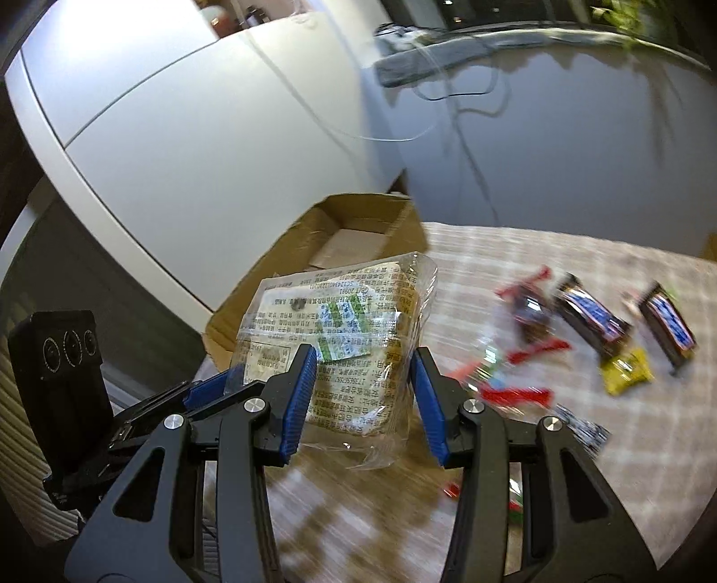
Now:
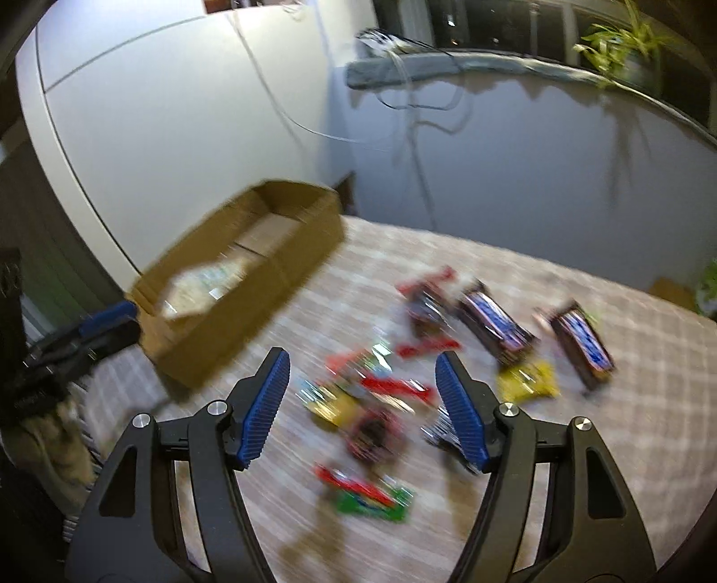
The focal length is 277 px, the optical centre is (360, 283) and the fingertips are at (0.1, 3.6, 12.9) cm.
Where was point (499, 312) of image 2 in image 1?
[596, 304]
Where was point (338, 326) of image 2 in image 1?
[442, 339]
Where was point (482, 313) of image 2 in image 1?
[581, 308]
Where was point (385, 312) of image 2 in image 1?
[487, 319]
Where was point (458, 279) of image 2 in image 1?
[554, 276]
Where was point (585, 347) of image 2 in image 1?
[672, 328]
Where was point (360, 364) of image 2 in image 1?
[475, 376]
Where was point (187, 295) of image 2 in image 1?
[267, 323]
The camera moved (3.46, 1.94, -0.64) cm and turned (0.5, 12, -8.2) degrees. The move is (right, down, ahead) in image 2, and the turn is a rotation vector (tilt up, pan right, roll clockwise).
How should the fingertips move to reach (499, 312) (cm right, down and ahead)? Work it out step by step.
In image 1: (596, 304)
Lens distortion: too large to triangulate
Depth ≈ 20.2 cm
Right of the camera ≈ 11.3 cm
Down from the camera ≈ 2.4 cm
Offset = (right, down, depth) - fingertips = (11.3, 2.4, 20.2) - (0.1, 3.6, 12.9) = (11.2, -1.2, 7.3) cm
Between the fingers? no
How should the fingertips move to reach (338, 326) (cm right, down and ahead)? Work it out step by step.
In image 1: (442, 339)
Lens distortion: too large to triangulate
Depth ≈ 24.9 cm
Right of the camera = (x - centre x) · depth / focal length = (338 - 360) · 24.9 / 277 = -2.0 cm
Down from the camera = (y - centre y) · depth / focal length = (326 - 283) · 24.9 / 277 = 3.9 cm
Offset = (right, down, depth) - fingertips = (-2.0, 3.9, 24.9) - (0.1, 3.6, 12.9) = (-2.1, 0.3, 12.0) cm
Between the fingers? no
